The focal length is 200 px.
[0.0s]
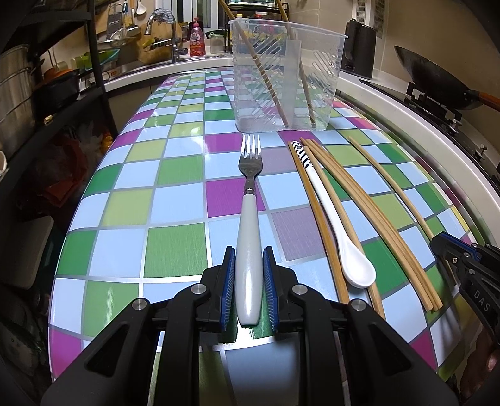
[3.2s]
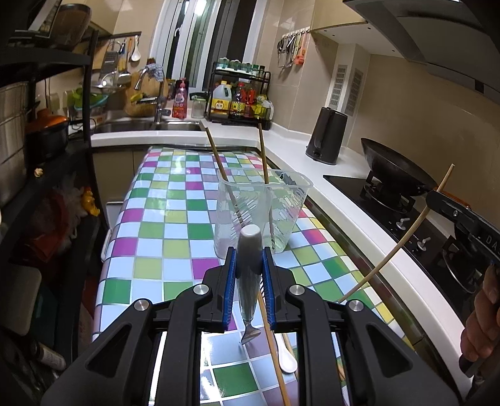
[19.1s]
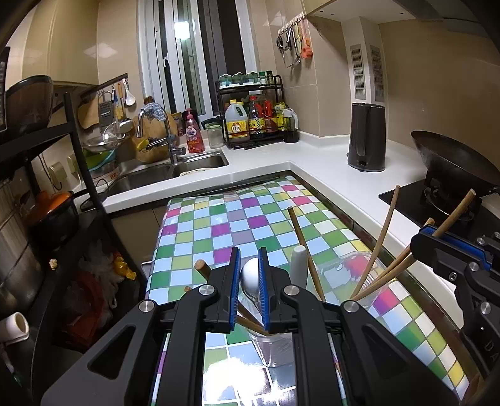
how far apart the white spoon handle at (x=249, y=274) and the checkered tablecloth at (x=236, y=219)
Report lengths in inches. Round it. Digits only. 17
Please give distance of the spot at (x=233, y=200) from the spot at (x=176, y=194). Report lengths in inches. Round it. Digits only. 10
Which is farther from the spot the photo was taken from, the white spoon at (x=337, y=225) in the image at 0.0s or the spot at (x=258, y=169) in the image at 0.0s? spot at (x=258, y=169) in the image at 0.0s
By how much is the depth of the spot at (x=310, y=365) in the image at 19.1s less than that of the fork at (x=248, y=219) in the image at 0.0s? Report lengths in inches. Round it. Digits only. 4
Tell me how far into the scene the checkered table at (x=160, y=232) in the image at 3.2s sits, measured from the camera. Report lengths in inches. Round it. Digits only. 14
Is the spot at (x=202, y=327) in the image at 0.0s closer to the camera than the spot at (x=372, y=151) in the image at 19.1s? Yes.
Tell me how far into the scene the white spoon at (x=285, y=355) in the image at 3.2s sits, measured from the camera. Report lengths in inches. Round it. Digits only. 8
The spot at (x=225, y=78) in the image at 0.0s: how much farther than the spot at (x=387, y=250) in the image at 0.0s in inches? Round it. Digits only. 14
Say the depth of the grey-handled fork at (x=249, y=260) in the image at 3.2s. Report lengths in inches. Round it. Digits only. 4
